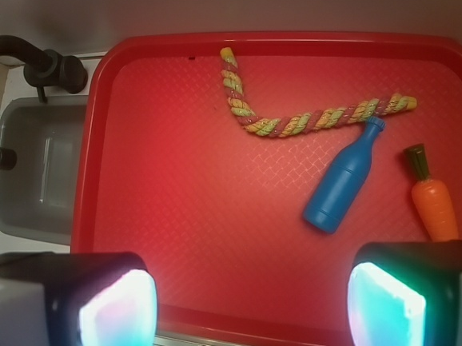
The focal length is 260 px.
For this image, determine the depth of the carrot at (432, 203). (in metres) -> Roughly 0.211 metres from the viewpoint.
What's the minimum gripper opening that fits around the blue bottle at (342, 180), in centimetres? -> Looks like 3.2 centimetres.
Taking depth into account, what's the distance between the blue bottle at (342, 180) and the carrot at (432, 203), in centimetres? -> Just about 7.8 centimetres.
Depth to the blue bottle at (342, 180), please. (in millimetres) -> About 220 millimetres.
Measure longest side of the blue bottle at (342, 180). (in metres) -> About 0.109 metres.
